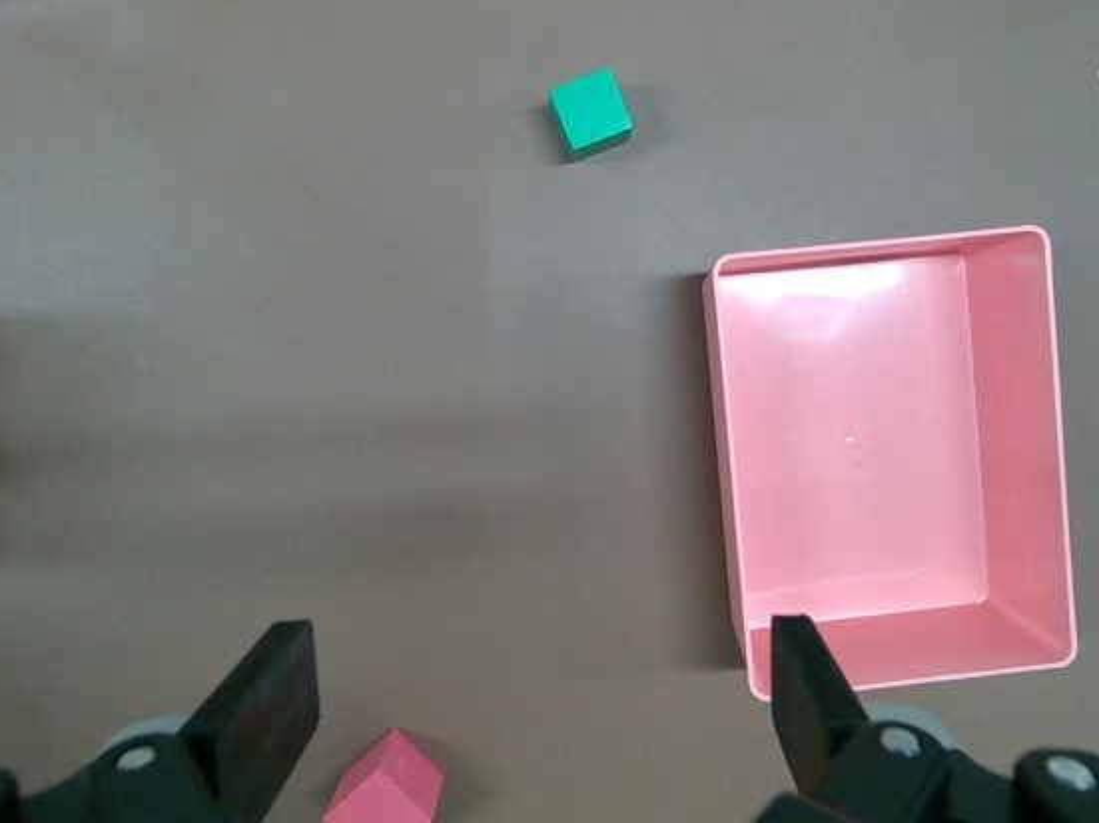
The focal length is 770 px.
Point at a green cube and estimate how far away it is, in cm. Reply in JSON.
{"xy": [593, 116], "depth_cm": 57.6}
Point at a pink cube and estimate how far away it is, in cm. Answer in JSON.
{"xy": [393, 784], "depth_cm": 58.6}
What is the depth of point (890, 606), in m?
0.658
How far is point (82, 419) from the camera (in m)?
0.630
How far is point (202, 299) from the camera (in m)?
0.627
